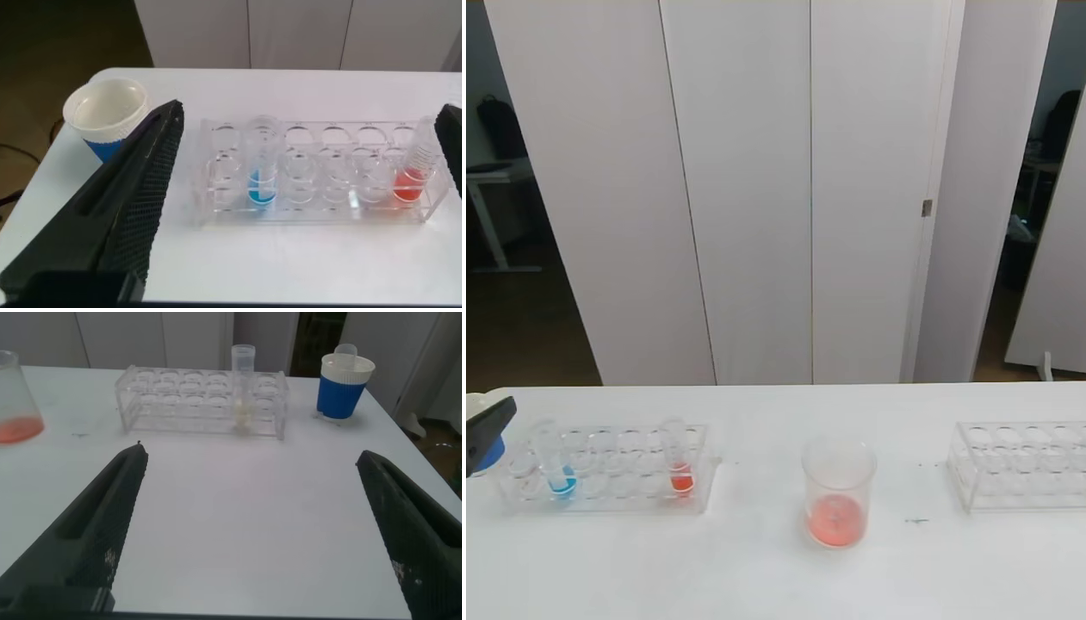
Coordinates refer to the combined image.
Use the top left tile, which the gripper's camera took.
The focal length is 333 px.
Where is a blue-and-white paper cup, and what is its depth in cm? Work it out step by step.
Location: (108, 111)
Endpoints: (81, 135), (135, 81)
Span in the image = sqrt((135 - 81)^2 + (135 - 81)^2) = 76 px
Physical span: about 7.6 cm
Depth = focal length * physical span / span in the image = 333 * 7.6 / 76 = 33.3 cm
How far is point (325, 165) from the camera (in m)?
0.319
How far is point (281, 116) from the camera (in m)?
0.447
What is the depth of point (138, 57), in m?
1.747
